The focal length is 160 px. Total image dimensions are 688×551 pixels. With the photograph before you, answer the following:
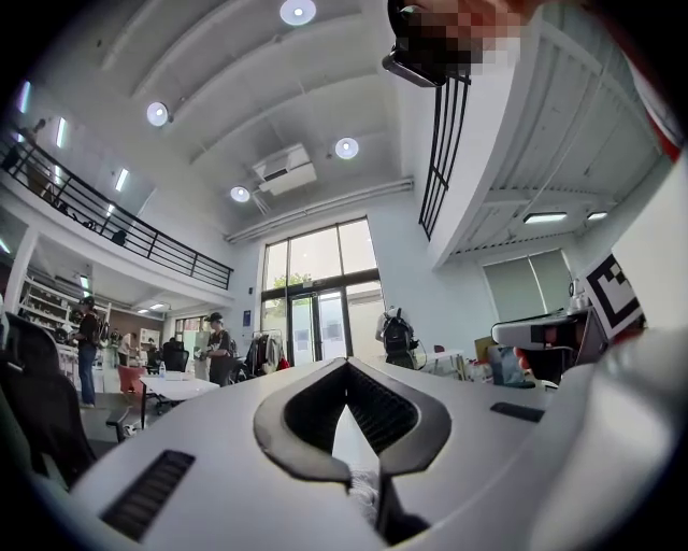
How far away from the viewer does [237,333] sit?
427.4 centimetres

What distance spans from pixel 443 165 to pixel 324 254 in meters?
3.627

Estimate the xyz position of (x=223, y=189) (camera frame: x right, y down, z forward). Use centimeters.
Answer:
(-410.6, -300.3, 431.4)

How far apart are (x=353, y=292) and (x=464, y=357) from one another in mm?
3093

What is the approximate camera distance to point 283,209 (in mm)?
4991

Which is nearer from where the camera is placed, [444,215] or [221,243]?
[444,215]

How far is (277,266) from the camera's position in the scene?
4988 mm

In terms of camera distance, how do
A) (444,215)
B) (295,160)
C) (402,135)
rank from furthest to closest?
(295,160)
(402,135)
(444,215)

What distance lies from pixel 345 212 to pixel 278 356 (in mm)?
4374

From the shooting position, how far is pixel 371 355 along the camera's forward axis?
12.054ft

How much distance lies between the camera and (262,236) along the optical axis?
516.2 cm

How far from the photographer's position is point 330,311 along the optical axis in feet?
13.820

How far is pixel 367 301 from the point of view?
4071 mm

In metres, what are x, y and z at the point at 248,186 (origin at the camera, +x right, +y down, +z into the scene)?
(-3.175, -3.057, 4.499)

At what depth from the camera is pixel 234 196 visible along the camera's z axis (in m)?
3.691

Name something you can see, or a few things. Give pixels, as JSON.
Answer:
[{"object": "black railing", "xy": [129, 232]}]

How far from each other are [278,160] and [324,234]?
2.428 m

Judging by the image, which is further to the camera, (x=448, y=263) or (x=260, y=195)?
(x=260, y=195)
